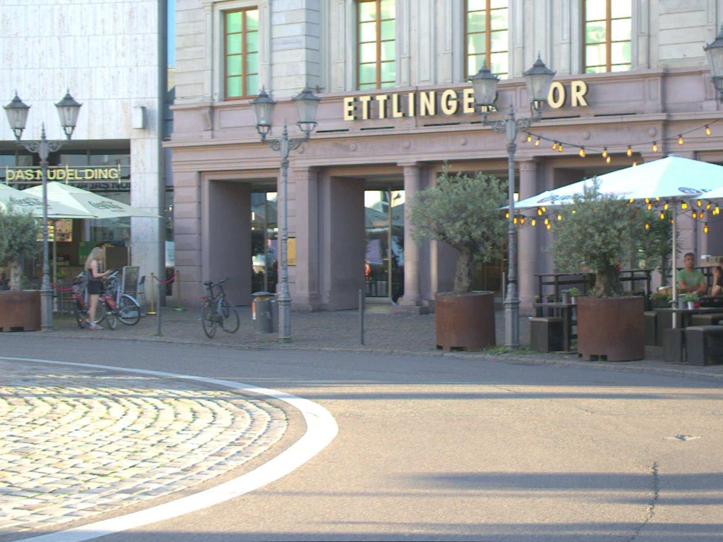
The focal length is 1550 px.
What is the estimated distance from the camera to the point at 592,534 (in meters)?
8.15

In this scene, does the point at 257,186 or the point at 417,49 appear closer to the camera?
the point at 417,49

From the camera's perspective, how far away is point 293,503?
29.6ft

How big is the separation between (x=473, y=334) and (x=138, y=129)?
1679 cm

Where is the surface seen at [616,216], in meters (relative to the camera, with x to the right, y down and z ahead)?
(3.57, -0.76, 21.69)

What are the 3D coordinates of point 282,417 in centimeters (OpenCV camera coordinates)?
(-70, 128, 1362)

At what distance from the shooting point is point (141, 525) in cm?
817

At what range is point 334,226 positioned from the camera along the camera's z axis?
117ft

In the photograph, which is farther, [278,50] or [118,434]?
[278,50]

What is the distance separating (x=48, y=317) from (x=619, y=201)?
41.2 ft

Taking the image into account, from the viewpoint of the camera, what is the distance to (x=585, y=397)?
15586mm

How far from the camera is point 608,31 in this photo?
32838 millimetres

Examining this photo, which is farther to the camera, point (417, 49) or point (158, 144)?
point (158, 144)

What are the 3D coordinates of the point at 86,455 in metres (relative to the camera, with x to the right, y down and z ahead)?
(-1.91, 1.28, 10.75)

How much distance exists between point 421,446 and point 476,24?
23373 millimetres

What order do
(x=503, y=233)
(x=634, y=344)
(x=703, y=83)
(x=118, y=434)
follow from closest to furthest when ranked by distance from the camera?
(x=118, y=434) → (x=634, y=344) → (x=503, y=233) → (x=703, y=83)

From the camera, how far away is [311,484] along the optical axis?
9636 millimetres

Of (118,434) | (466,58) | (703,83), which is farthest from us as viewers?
(466,58)

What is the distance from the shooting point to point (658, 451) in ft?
37.5

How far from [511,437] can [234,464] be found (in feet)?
8.89

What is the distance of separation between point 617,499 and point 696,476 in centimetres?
111

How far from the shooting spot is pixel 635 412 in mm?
14085

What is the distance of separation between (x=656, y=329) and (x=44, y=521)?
15.1 metres
